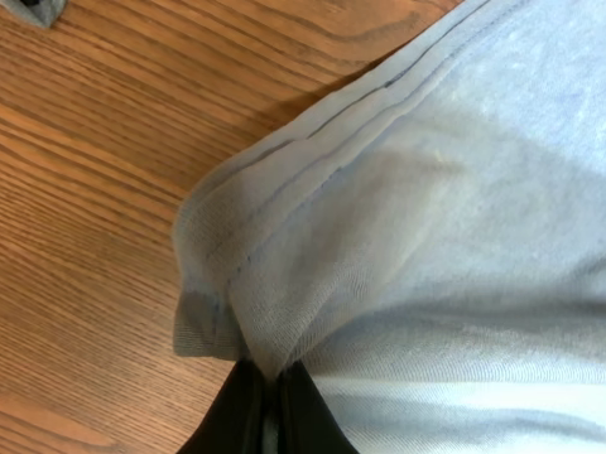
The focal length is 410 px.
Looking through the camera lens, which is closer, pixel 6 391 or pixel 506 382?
pixel 506 382

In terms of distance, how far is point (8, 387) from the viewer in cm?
23.3

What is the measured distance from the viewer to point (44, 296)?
0.723ft

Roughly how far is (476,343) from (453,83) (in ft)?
0.416

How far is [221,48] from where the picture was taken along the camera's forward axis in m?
0.194

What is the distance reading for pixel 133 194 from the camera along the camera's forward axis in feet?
0.684

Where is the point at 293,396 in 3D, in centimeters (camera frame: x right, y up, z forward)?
(-0.2, -2.9, 7.1)

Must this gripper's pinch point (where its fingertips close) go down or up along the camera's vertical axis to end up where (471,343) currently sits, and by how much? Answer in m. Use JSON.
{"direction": "down", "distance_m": 0.024}

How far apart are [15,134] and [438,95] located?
213 mm

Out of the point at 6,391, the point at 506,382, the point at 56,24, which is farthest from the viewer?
the point at 6,391

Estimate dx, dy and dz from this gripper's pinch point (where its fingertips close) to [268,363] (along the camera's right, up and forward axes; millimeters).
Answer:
(0, 2, 0)

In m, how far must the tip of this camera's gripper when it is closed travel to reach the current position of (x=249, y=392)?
0.023

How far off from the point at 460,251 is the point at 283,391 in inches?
6.31

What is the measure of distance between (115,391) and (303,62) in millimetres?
211

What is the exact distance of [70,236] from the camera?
0.213 meters

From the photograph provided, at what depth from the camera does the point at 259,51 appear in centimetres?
19.5

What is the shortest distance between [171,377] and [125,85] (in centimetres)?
16.2

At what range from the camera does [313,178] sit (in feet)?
0.654

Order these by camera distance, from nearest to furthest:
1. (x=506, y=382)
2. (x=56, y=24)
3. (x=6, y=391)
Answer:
(x=56, y=24)
(x=506, y=382)
(x=6, y=391)

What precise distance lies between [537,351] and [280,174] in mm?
155

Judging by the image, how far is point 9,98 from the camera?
198 millimetres

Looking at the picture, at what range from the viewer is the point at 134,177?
207 mm

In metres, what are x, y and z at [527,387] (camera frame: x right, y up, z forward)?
(0.113, -0.082, 0.214)

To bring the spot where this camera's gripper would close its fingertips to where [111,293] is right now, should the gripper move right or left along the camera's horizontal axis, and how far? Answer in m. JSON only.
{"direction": "left", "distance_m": 0.098}

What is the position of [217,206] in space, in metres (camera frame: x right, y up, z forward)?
(-0.042, 0.010, 0.201)

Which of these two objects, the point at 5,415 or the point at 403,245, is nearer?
the point at 403,245

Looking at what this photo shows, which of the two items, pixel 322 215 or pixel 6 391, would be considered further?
pixel 6 391
